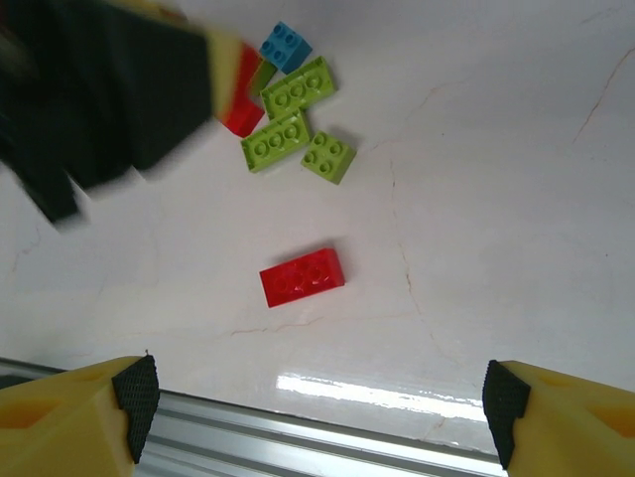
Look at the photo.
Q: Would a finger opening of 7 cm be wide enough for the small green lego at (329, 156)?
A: Yes
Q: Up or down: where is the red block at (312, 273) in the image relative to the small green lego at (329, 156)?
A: Down
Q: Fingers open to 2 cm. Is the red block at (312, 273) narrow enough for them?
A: No
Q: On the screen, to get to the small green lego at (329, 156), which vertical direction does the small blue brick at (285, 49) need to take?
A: Down
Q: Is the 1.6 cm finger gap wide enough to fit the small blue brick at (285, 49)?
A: No
